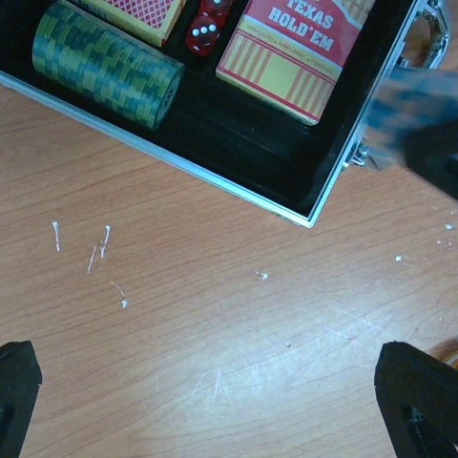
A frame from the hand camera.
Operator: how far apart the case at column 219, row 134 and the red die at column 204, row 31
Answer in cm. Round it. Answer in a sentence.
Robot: The direct distance between the case at column 219, row 134 and the red die at column 204, row 31 works out to 6 centimetres.
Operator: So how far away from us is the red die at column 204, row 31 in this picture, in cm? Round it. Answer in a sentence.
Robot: Relative to the camera, the red die at column 204, row 31 sits at a depth of 21 centimetres.
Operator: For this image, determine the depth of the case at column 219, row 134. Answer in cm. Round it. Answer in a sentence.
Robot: The estimated depth of the case at column 219, row 134 from the camera is 23 centimetres.
